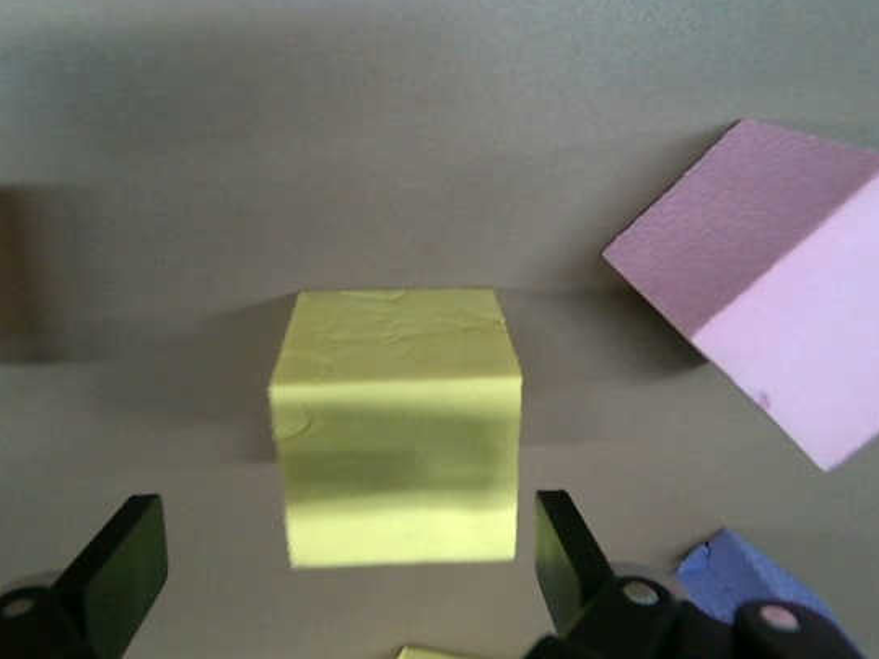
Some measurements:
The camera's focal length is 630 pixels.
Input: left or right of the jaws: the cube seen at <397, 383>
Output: right
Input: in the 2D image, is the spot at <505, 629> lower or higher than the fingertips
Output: lower
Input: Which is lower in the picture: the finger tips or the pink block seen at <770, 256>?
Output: the finger tips
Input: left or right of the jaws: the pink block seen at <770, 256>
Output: right
